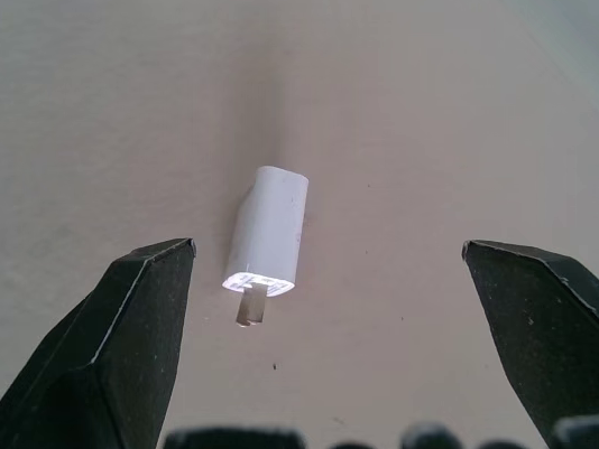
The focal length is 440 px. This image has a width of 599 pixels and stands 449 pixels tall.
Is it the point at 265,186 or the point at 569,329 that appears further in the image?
the point at 265,186

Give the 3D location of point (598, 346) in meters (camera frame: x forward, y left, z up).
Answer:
(0.064, -0.043, -0.017)

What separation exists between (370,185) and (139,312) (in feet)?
0.50

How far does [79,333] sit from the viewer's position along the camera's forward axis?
6.2 cm

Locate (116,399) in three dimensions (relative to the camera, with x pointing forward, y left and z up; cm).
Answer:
(6.2, 2.5, -2.4)

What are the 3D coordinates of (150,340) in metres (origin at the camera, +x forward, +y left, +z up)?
(0.075, 0.025, -0.020)

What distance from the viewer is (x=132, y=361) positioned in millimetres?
67

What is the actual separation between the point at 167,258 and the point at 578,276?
7.2 cm

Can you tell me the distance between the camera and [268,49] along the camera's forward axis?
8.68 inches

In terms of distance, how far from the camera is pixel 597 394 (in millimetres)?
65

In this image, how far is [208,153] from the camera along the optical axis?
189 mm

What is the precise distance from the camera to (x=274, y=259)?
6.05 inches

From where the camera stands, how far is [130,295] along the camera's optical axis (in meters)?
0.07

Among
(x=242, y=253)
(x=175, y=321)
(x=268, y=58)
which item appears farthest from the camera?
(x=268, y=58)

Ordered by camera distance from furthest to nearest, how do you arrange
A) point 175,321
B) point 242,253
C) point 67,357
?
point 242,253
point 175,321
point 67,357

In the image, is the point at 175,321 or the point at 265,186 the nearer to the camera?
the point at 175,321

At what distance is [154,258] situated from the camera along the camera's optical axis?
3.14 inches

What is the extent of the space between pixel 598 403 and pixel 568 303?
1.4 cm

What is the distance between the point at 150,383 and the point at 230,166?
127mm

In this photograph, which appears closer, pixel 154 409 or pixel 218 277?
pixel 154 409

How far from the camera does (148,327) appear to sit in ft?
0.24

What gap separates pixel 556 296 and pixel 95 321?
0.232 ft
